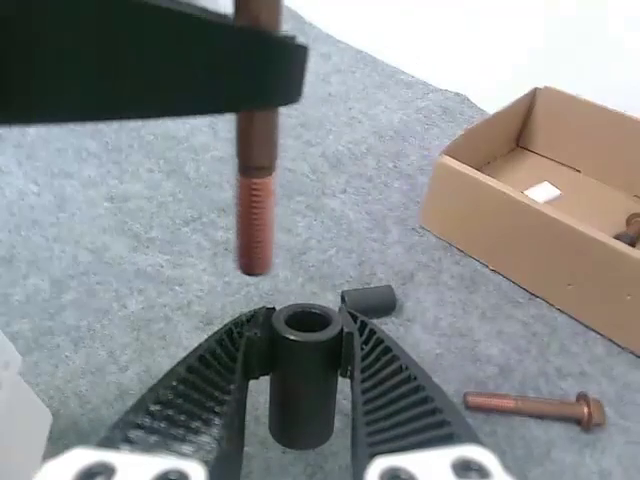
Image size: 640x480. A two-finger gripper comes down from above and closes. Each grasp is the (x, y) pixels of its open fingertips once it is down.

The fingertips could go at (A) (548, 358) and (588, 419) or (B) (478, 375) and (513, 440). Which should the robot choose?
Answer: B

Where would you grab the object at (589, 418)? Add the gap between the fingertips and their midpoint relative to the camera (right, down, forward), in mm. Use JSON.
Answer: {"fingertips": [[524, 384], [540, 439]], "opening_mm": 32, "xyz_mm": [115, 97, 258]}

